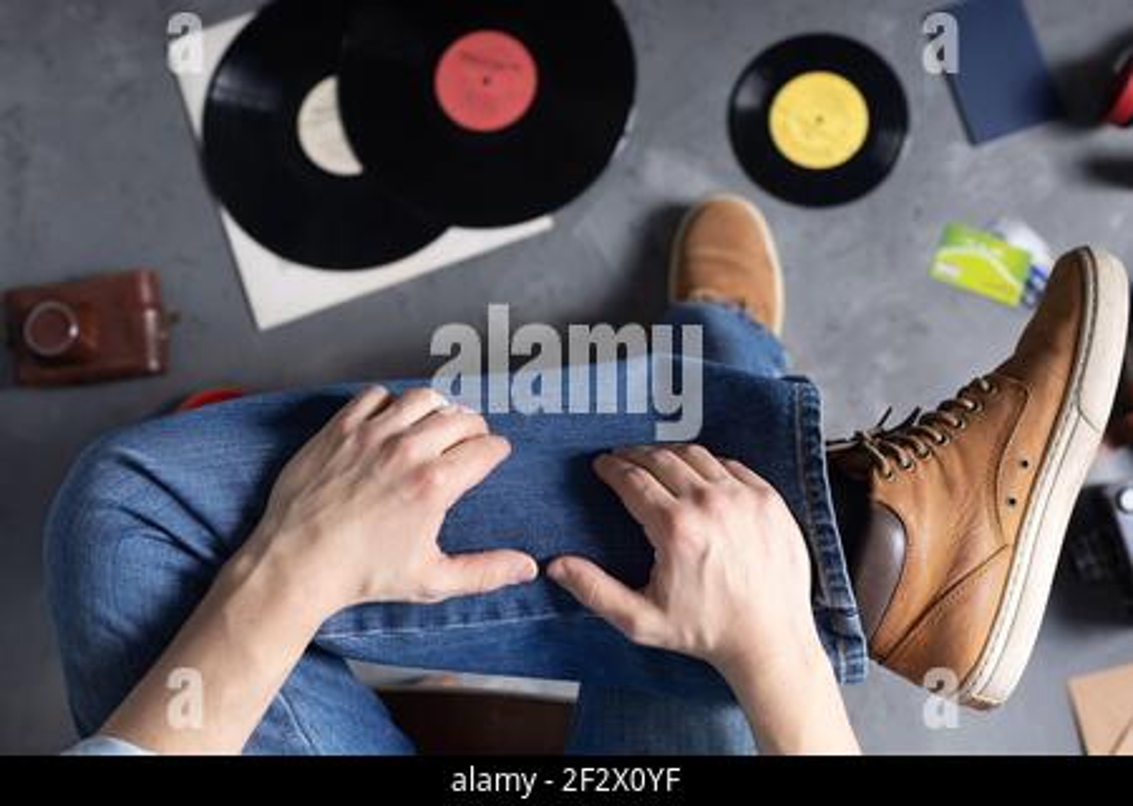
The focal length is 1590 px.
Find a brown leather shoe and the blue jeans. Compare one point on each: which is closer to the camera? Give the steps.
Brown leather shoe: at (728, 260), depth ≈ 144.2 cm
Blue jeans: at (529, 502), depth ≈ 107.4 cm
Compare the depths: 107.4 < 144.2
Answer: blue jeans
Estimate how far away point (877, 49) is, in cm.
148.2
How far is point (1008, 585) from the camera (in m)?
1.142
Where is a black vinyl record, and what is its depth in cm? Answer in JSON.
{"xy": [819, 119], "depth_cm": 146.7}
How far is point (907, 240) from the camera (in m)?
1.483
